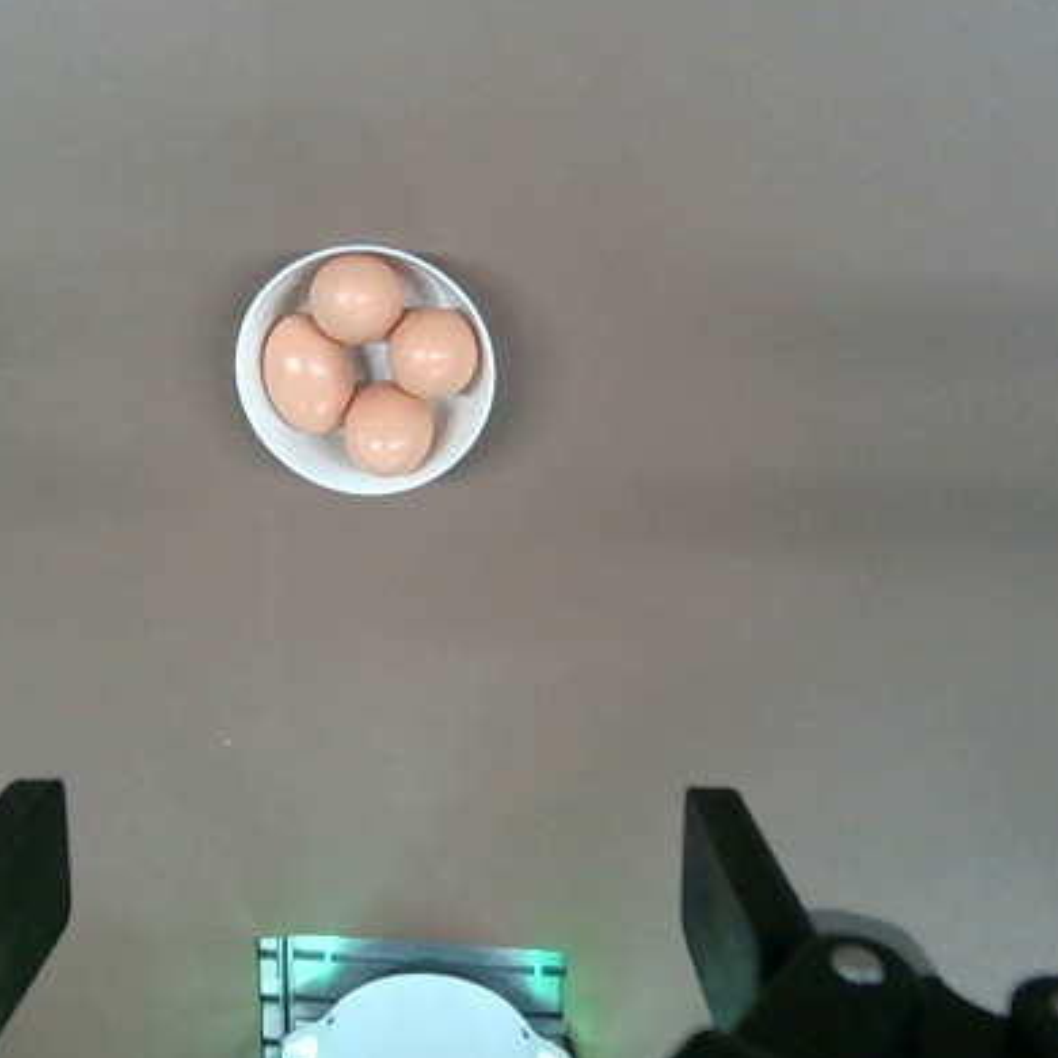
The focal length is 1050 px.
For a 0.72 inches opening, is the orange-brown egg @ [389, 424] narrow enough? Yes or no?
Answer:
No.
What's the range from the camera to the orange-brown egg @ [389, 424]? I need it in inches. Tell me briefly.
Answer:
It's roughly 19.0 inches from the lens.
